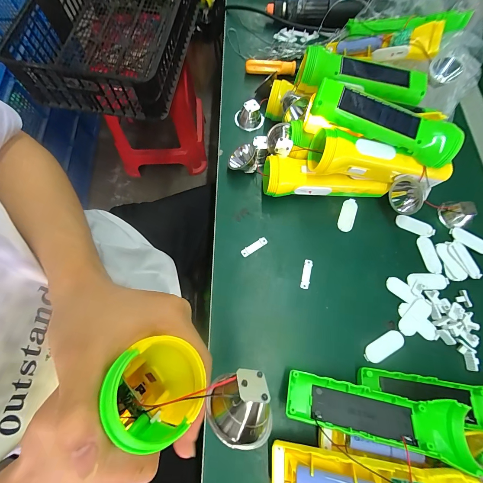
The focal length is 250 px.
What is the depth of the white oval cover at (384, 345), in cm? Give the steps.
Opposite edges: (365, 359), (402, 335)
True span: about 5.0 cm
Apparent span = sqrt((402 - 365)^2 + (359 - 335)^2) = 44 px
Distance from the camera = focal length * true span / apparent span = 250 * 5.0 / 44 = 28.4 cm
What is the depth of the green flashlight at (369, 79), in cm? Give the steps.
Opposite edges: (300, 63), (427, 87)
True span: about 16.7 cm
Apparent span = sqrt((427 - 300)^2 + (87 - 63)^2) = 129 px
Distance from the camera = focal length * true span / apparent span = 250 * 16.7 / 129 = 32.4 cm
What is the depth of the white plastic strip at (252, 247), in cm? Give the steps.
Opposite edges: (241, 255), (266, 239)
True span: about 3.8 cm
Apparent span = sqrt((266 - 241)^2 + (255 - 239)^2) = 30 px
Distance from the camera = focal length * true span / apparent span = 250 * 3.8 / 30 = 31.7 cm
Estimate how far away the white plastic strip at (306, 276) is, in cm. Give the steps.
Opposite edges: (309, 259), (303, 289)
True span: about 3.7 cm
Apparent span = sqrt((309 - 303)^2 + (289 - 259)^2) = 31 px
Distance from the camera = focal length * true span / apparent span = 250 * 3.7 / 31 = 29.8 cm
